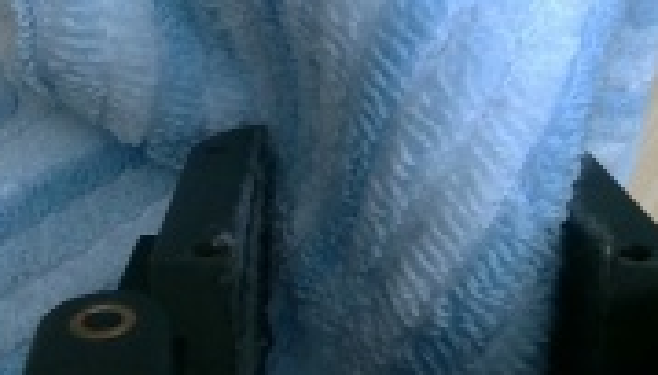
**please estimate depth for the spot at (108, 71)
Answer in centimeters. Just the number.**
9.9

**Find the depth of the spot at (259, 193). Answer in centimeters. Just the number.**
9.1

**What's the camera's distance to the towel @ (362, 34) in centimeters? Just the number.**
8.0

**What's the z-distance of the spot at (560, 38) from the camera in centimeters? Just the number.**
8.1

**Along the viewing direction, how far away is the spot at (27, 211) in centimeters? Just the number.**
12.0

